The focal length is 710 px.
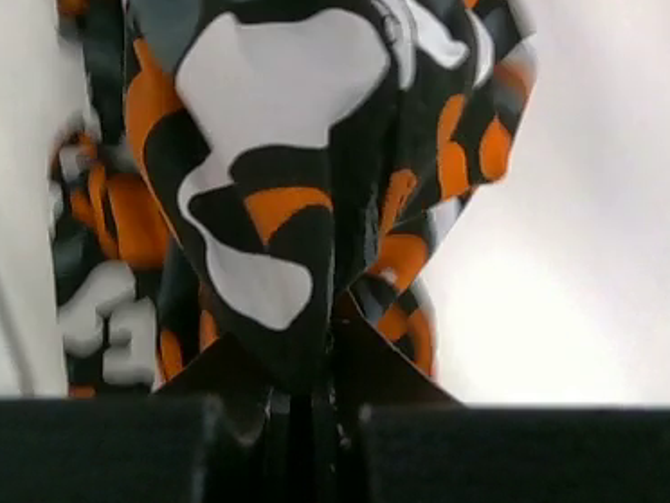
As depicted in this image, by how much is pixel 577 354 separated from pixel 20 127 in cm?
30.9

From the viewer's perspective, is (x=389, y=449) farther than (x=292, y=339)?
No

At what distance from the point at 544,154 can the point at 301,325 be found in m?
0.313

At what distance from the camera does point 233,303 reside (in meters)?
0.097

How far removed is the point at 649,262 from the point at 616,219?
0.028 metres

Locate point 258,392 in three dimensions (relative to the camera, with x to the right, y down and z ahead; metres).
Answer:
(-0.009, 0.016, 0.082)

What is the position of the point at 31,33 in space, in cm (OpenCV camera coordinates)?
(-16.3, -11.6, 35.7)

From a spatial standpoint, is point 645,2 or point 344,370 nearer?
point 344,370

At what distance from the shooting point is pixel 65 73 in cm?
35.7

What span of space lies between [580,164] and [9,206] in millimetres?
300

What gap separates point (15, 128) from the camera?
0.349 metres

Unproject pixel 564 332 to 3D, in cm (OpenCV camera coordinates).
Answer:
(11.7, 4.1, 36.6)

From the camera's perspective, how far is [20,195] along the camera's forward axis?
1.130 ft

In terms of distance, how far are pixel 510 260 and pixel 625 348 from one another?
2.91 inches

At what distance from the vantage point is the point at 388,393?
0.266ft

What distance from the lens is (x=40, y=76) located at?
35.4cm

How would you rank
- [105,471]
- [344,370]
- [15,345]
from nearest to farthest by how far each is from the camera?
[105,471] → [344,370] → [15,345]

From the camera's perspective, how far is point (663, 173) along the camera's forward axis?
38.2 cm

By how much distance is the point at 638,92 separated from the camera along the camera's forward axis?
15.24 inches

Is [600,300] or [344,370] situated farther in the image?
[600,300]

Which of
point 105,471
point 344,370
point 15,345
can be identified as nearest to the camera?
point 105,471

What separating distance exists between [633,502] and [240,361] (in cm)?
6.5

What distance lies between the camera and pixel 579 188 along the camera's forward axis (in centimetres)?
37.6
